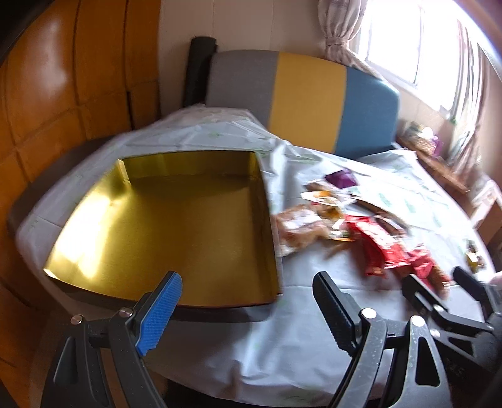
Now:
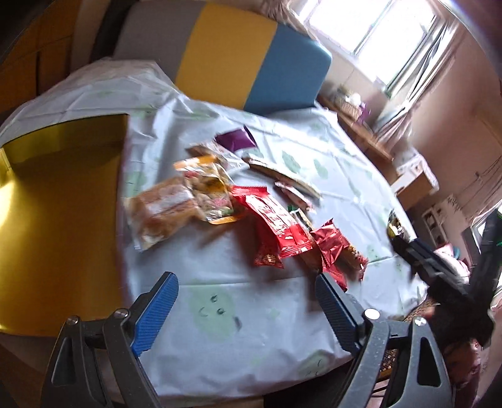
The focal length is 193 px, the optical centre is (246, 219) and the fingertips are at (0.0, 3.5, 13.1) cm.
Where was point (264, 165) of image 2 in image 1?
[365, 200]
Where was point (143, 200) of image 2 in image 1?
[280, 218]
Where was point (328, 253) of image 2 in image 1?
[421, 269]
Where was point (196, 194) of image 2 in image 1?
[321, 218]
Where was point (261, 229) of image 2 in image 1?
[368, 248]
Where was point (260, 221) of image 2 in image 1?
[369, 241]
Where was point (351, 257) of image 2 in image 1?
[439, 275]
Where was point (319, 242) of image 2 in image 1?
[413, 260]
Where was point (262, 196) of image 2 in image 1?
[368, 223]
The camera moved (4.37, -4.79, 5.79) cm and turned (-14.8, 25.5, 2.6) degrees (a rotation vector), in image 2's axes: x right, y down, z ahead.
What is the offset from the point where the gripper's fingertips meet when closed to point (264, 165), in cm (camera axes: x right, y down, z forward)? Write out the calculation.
Match in image 1: (365, 200)
Lens distortion: large, but it mostly cancels out here
With the camera's turn undone = (365, 200) rotated by (14.8, -25.5, -2.6) degrees = (268, 150)
Parallax in y = 150 - 165 = -15 px
Pixels from centre = 150 - 219 = -69 px
Depth = (focal length * move down - pixels from centre * move ahead) / parallax = (193 * (-4.79) - (-69) * 5.79) / (-15) = (-924.47 - (-399.51)) / (-15) = -524.96 / (-15) = 35.0 cm
Right of the camera ≈ 3.3 cm
Down from the camera ≈ -10.0 cm
From the fingertips = (right, down, depth) - fingertips = (3.3, -10.0, 35.0) - (0.0, 3.5, 13.1) = (3.3, -13.5, 21.9) cm
Between the fingers? no
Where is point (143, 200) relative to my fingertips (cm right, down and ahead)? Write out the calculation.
Match in image 1: (280, 218)
Lens distortion: too large to triangulate
Depth ≈ 19.7 cm
Right of the camera ≈ -11.7 cm
Down from the camera ≈ -2.2 cm
From the fingertips = (right, down, depth) - fingertips = (-11.7, -2.2, 19.7) - (0.0, 3.5, 13.1) = (-11.7, -5.7, 6.6) cm
Between the fingers? no
